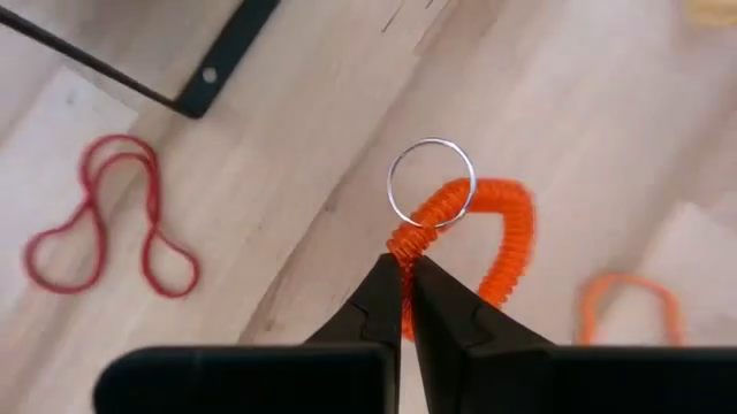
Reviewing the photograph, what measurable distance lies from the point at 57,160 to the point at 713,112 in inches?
11.93

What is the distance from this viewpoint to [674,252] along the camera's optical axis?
0.17 meters

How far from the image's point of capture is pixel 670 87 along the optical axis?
172 millimetres

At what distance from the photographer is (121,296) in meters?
0.17

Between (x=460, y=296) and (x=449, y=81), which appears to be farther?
(x=449, y=81)

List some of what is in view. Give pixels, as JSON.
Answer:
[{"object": "metal key ring", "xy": [432, 185]}]

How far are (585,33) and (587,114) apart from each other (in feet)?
0.12

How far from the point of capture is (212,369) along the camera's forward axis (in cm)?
3.4

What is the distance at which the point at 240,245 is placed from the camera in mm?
169

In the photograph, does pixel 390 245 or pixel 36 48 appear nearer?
pixel 390 245

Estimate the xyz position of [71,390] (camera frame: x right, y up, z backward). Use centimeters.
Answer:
(-13.6, -8.2, -16.7)

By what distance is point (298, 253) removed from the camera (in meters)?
0.17

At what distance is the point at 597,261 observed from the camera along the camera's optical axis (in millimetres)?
171

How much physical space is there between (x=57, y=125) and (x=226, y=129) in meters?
0.08

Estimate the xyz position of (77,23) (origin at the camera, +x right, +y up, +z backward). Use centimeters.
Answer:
(-13.4, 8.5, -16.8)

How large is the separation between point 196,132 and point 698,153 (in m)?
0.23

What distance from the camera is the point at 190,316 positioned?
0.552 feet
